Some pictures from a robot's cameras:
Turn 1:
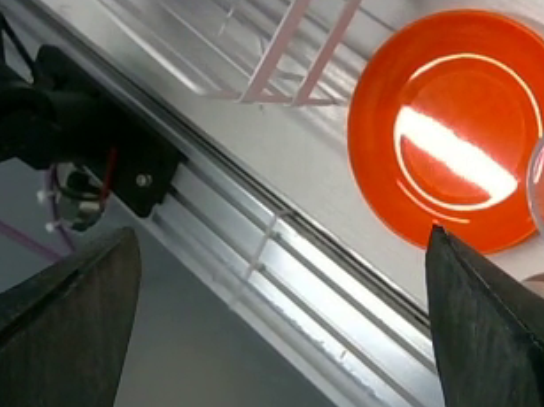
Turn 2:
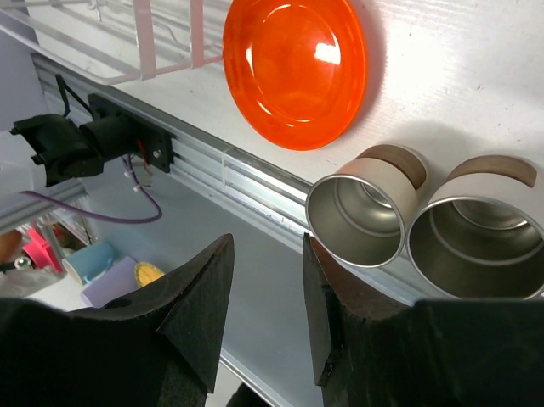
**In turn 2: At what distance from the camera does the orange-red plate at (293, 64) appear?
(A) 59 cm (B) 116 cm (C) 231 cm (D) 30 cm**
D

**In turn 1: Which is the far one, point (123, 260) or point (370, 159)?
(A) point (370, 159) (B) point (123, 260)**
A

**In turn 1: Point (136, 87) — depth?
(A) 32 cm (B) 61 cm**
B

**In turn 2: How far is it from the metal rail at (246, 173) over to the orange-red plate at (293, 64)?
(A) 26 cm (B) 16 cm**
B

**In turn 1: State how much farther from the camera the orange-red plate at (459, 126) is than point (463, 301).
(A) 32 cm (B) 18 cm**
A

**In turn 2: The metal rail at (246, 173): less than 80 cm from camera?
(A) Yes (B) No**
A

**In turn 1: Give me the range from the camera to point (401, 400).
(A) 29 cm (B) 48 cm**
B

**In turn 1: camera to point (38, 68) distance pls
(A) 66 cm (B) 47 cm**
A

